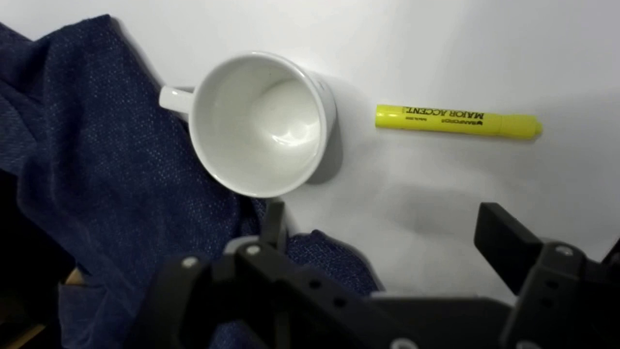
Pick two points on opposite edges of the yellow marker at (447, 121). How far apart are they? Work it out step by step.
Physical size ≈ 12.1 cm
Endpoints: (376, 116), (542, 128)
Apparent size = √((542 - 376)² + (128 - 116)²) = 166 px
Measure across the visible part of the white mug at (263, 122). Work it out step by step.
Physical size ≈ 9.1 cm
Endpoints: (221, 63), (305, 181)
Apparent size = √((305 - 221)² + (181 - 63)²) = 145 px
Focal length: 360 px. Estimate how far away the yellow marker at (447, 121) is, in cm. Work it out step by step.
Depth = focal length × physical size / apparent size = 360 × 12.1 / 166 = 26.2 cm
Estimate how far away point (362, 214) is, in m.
0.322
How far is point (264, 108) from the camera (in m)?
0.308
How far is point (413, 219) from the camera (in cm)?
31.3
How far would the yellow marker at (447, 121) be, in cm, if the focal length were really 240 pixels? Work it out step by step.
Depth = focal length × physical size / apparent size = 240 × 12.1 / 166 = 17.5 cm
